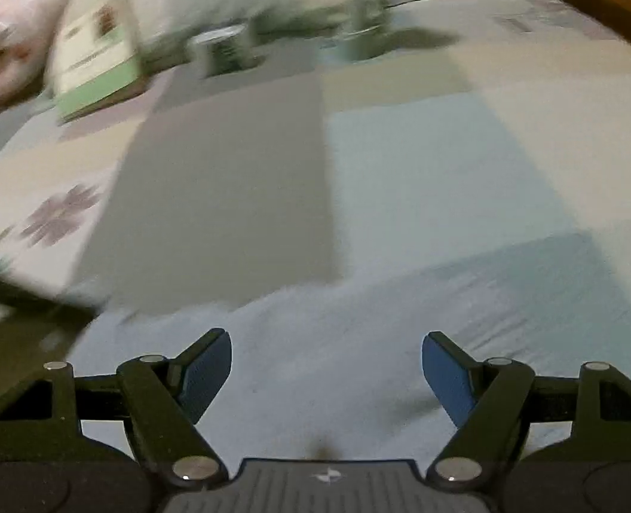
- Compared with the point at column 278, row 240, is the point at column 412, row 92 closer to the camera?
= No
- I wonder if the point at column 547, row 239 is further away from the camera than the point at column 204, row 503.
= Yes
- Any idea how far the point at column 412, row 92 is from the point at column 618, row 140, in centimetres? Just the number.
= 22.6
- If you stretched a string from the point at column 278, row 240 straight to the point at column 542, row 225, how long would it be, in centimetres? Just the number.
= 19.0
- How far from the camera would you say the point at column 542, row 225 is, in centimetres? Just the number.
= 28.0
- Distance from camera: which is greater, the point at column 618, row 140 or the point at column 336, row 52?
= point at column 336, row 52
